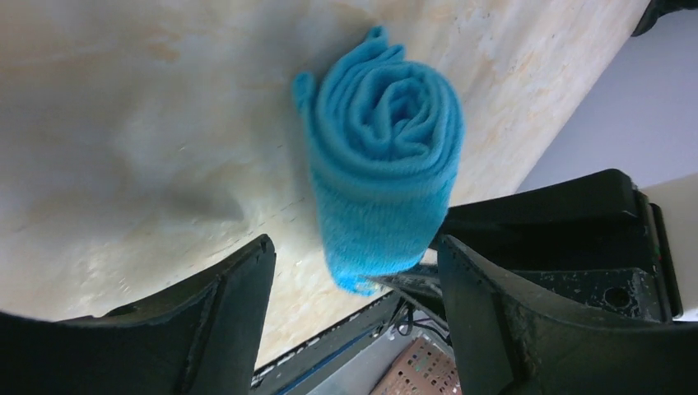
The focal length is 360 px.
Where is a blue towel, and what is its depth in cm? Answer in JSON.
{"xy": [381, 114], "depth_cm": 13.0}
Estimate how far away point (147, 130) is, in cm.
9.4
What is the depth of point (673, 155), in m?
0.613
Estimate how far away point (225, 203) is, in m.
0.133
